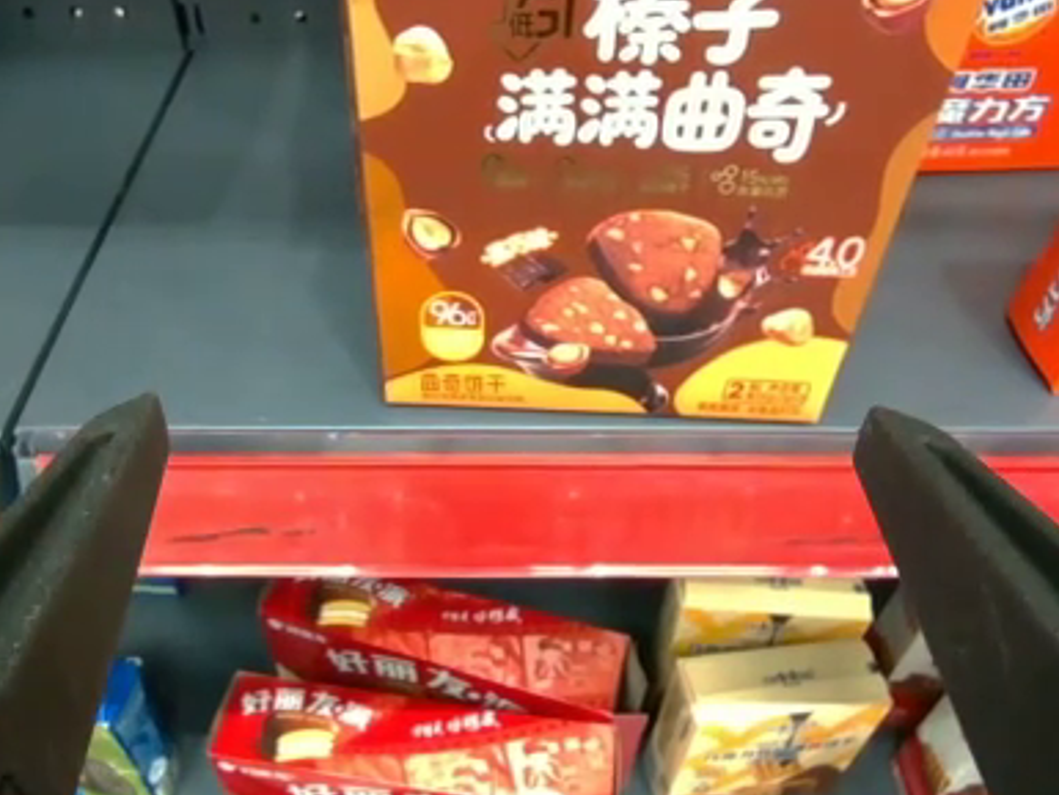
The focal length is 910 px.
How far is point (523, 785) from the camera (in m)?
0.517
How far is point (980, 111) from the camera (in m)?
0.351
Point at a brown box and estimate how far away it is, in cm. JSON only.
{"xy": [639, 185], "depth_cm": 21.8}
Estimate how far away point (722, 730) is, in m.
0.529
